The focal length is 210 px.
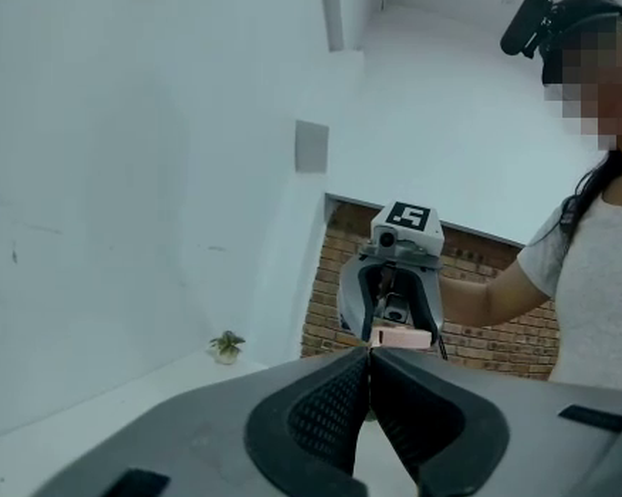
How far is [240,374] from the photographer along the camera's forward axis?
0.54m

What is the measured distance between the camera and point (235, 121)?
0.50m

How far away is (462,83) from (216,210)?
1.36 metres

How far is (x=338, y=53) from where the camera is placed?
0.81 metres

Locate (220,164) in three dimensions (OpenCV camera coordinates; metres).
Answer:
(-0.230, -0.206, 0.517)

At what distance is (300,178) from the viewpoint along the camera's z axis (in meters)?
0.93

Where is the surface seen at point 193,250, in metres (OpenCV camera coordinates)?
(-0.285, 0.006, 0.513)

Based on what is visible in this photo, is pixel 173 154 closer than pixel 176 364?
Yes

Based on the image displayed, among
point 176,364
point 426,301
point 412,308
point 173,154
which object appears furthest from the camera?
point 176,364

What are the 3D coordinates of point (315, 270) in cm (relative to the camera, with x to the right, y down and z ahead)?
(2.3, 11.0, 107.8)

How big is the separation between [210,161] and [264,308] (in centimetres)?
62.1

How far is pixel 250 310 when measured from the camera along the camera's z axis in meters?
0.86

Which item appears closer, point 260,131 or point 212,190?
point 212,190

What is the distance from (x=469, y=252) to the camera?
0.91 meters

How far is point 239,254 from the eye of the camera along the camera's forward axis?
0.71 metres

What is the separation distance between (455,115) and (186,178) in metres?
1.18

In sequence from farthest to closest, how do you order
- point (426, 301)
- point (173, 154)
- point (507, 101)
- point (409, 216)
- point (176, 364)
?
point (507, 101) > point (176, 364) > point (173, 154) > point (409, 216) > point (426, 301)

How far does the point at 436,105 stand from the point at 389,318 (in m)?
1.14

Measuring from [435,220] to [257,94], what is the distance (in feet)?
1.93

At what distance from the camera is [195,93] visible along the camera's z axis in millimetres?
363

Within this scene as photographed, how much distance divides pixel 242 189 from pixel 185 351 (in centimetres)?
47.5

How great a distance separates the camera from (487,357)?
83.3 centimetres

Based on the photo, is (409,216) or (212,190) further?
(212,190)
